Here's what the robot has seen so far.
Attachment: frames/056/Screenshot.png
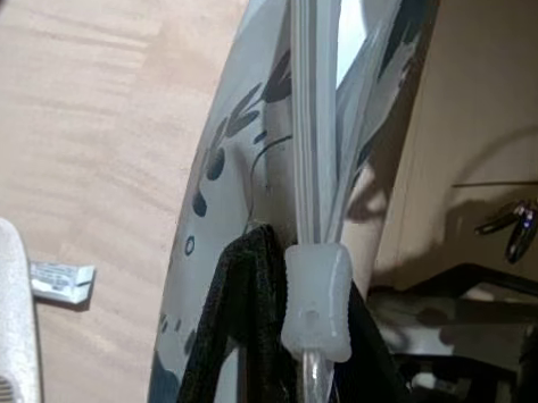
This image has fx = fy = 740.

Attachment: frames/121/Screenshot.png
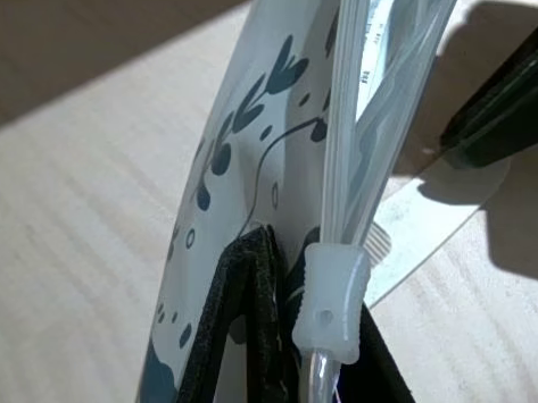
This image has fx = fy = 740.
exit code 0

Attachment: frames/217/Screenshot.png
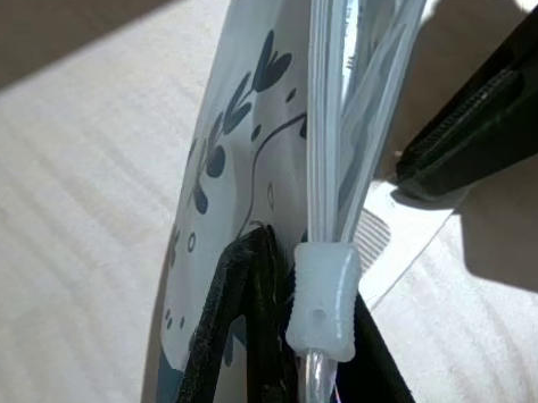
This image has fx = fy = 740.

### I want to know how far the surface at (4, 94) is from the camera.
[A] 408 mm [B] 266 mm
[B] 266 mm

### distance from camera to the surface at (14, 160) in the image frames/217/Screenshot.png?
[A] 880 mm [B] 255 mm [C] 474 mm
[B] 255 mm

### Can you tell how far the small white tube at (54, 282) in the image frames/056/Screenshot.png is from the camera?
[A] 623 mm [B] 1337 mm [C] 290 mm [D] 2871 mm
[C] 290 mm

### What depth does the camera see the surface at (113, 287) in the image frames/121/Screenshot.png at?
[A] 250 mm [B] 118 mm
[A] 250 mm

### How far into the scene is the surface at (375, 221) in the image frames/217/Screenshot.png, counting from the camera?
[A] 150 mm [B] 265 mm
[B] 265 mm

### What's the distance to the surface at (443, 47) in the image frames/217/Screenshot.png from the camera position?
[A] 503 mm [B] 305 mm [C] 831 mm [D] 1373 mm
[B] 305 mm

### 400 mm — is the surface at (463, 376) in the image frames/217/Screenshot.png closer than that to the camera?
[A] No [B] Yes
[B] Yes

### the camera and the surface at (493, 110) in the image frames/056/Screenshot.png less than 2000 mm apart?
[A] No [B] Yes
[B] Yes

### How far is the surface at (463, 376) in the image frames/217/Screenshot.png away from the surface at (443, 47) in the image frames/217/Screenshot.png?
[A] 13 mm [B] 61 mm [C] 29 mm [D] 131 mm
[D] 131 mm

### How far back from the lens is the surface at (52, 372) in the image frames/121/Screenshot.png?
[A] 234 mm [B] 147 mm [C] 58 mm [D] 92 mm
[A] 234 mm

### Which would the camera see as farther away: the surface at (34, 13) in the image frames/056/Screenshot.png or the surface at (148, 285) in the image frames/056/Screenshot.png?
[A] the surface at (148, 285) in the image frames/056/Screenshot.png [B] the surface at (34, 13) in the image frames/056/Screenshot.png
[B] the surface at (34, 13) in the image frames/056/Screenshot.png

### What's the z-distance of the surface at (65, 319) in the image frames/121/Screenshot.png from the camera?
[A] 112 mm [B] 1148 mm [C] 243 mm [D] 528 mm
[C] 243 mm

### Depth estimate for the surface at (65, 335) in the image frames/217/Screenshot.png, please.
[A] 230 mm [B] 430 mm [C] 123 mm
[A] 230 mm

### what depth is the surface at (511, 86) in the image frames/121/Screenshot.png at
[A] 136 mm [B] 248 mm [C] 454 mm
[B] 248 mm

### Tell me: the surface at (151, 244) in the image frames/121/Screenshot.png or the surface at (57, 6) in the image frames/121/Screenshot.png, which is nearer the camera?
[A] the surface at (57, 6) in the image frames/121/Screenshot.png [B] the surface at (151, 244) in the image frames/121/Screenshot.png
[B] the surface at (151, 244) in the image frames/121/Screenshot.png

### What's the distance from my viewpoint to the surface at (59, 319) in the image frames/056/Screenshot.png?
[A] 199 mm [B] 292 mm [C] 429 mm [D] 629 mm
[B] 292 mm

